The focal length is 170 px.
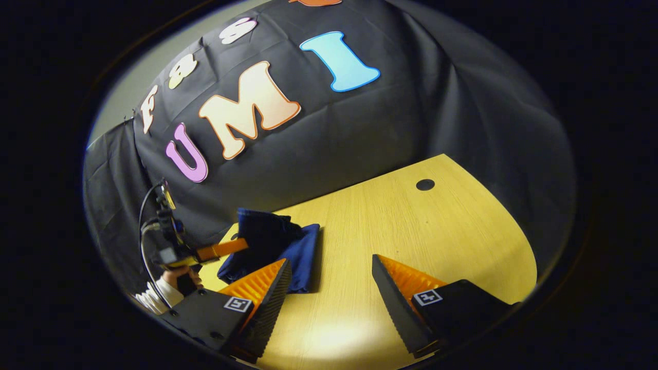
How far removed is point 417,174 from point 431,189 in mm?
110

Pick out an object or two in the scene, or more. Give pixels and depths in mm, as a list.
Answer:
- pale wooden table (411, 231): 352 mm

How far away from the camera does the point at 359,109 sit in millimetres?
488

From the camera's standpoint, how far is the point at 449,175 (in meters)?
0.434

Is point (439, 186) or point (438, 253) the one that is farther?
point (439, 186)

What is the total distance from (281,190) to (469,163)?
0.892 metres

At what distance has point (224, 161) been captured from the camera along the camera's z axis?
2.066ft

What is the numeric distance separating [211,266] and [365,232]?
0.762 meters

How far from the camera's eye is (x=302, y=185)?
680 millimetres

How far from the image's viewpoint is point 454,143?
52.0 cm

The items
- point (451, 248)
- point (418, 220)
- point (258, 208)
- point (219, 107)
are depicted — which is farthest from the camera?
point (258, 208)

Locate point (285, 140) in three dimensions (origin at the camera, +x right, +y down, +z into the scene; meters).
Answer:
(-0.157, -0.203, 0.569)

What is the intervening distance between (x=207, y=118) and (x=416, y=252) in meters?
0.899

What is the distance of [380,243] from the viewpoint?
372mm

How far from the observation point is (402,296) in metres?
0.074

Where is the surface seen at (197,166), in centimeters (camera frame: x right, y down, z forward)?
(-67.1, -13.1, 64.2)

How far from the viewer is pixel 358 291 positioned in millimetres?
279

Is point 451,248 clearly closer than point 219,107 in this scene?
Yes
